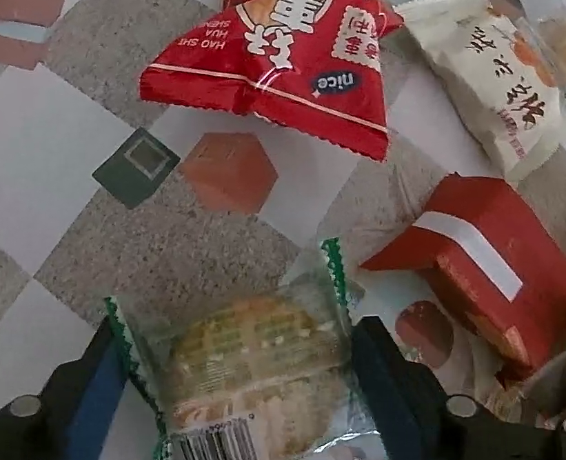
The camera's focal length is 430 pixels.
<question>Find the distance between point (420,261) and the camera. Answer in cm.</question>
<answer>The estimated depth of point (420,261) from the camera is 12.7 centimetres.</answer>
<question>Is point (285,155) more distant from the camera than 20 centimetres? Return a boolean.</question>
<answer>False</answer>
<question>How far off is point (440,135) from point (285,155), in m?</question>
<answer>From point (285,155) to point (440,135) it is 0.067 metres.</answer>
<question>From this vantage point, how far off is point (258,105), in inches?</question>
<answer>The estimated depth of point (258,105) from the camera is 4.4 inches.</answer>
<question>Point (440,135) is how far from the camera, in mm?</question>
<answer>The z-distance from the camera to point (440,135) is 162 millimetres.</answer>
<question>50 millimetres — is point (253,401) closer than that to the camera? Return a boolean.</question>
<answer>False</answer>
